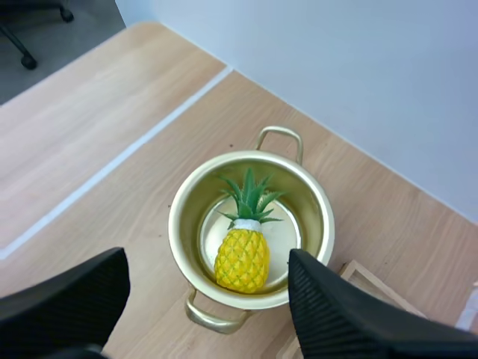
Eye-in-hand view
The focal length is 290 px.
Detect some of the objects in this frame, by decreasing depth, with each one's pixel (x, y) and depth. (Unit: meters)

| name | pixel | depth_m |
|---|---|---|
| gold metal pot | [196, 230] | 0.337 |
| wooden tray | [353, 272] | 0.320 |
| yellow toy pineapple | [242, 262] | 0.277 |
| black office chair | [73, 313] | 0.080 |
| black office chair | [332, 318] | 0.073 |

